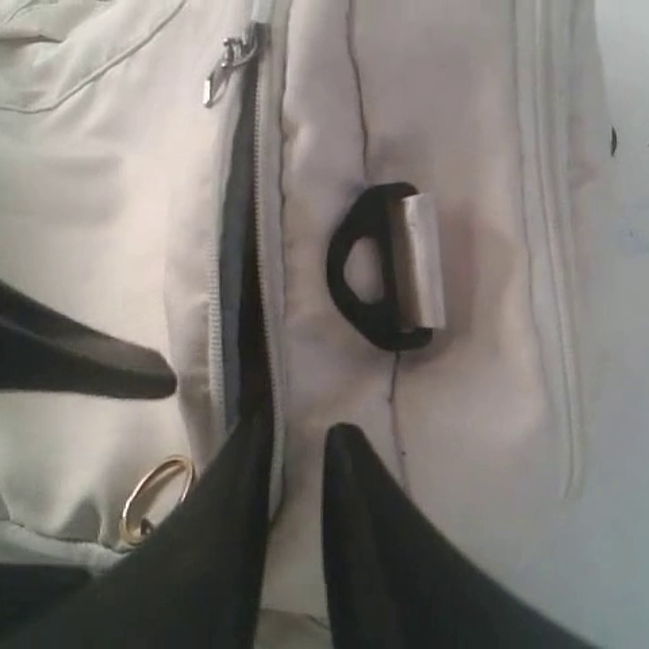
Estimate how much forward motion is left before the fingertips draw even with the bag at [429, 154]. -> 10.2 cm.
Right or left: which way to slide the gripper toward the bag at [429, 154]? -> Right.
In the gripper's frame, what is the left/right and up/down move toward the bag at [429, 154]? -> Right 4.1 cm, then up 4.2 cm.
